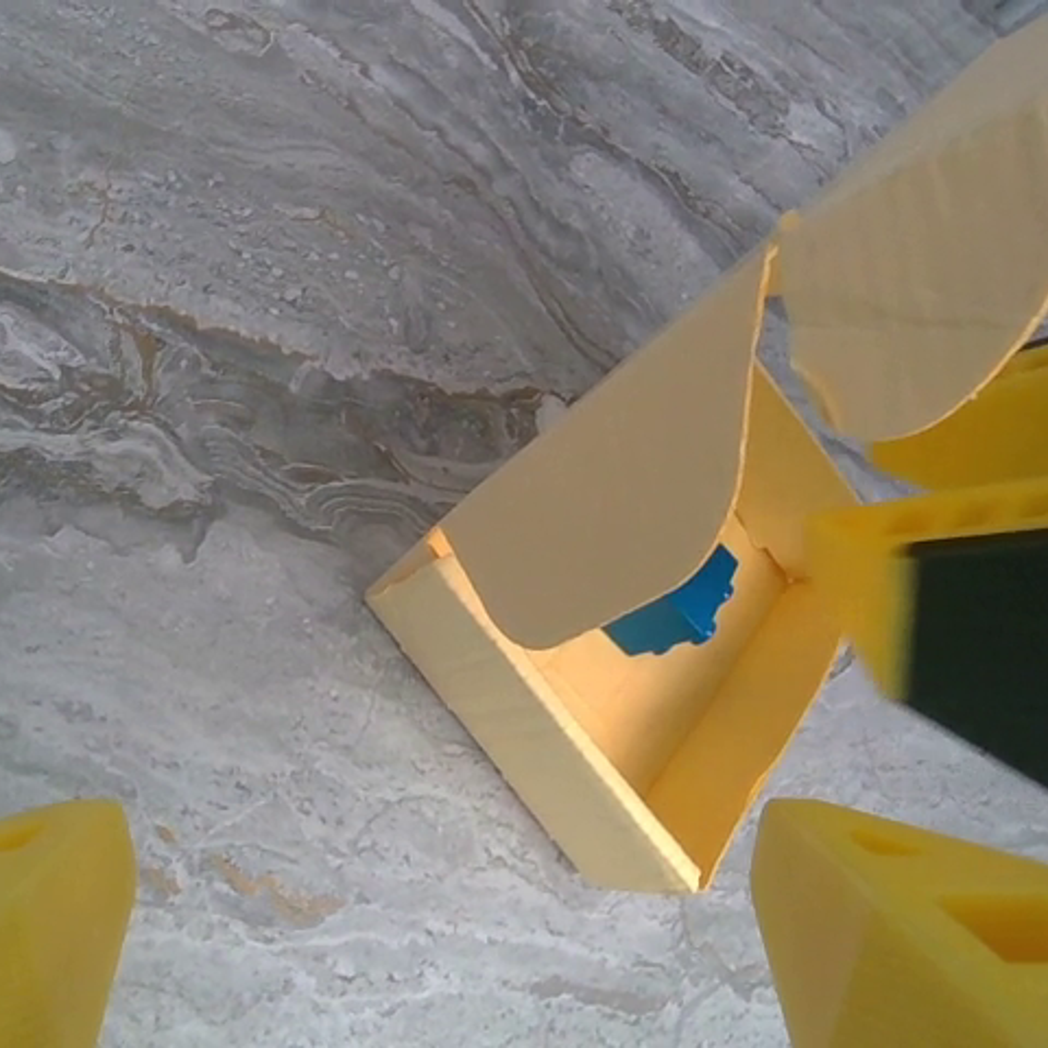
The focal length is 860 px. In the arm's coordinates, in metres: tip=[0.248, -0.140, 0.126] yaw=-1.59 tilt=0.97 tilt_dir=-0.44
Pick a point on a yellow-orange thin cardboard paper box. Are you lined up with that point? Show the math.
Yellow-orange thin cardboard paper box: pixel (915, 278)
Going straight down, the gripper lands at: (174, 868)
Gap right in the image ≈ 0.036 m
Gap up in the image ≈ 0.059 m
Image right, in the arm's axes = (cos(yaw), sin(yaw)) = (cos(-1.59), sin(-1.59)) = (-0.019, -1.000)
Image up, in the arm's axes = (-sin(yaw), cos(yaw)) = (1.000, -0.019)
Move = gap right × image right + gap up × image up = 0.036 × (-0.019, -1.000) + 0.059 × (1.000, -0.019) = (0.058, -0.037) m
Target = tip + move = (0.248, -0.140) + (0.058, -0.037) = (0.306, -0.177) m
Distance to move = √(0.058² + (-0.037)²) = 0.069 m
Lined up (within 0.02 m)? 0.069 ≥ 0.02, so no
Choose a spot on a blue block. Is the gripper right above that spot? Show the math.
Blue block: pixel (677, 616)
Going straight down, the gripper lands at: (174, 868)
Gap right in the image ≈ 0.126 m
Gap up in the image ≈ 0.066 m
Image right, in the arm's axes = (cos(yaw), sin(yaw)) = (cos(-1.59), sin(-1.59)) = (-0.019, -1.000)
Image up, in the arm's axes = (-sin(yaw), cos(yaw)) = (1.000, -0.019)
Move = gap right × image right + gap up × image up = 0.126 × (-0.019, -1.000) + 0.066 × (1.000, -0.019) = (0.064, -0.127) m
Target = tip + move = (0.248, -0.140) + (0.064, -0.127) = (0.312, -0.267) m
Distance to move = √(0.064² + (-0.127)²) = 0.142 m
Lined up (within 0.02 m)? 0.142 ≥ 0.02, so no
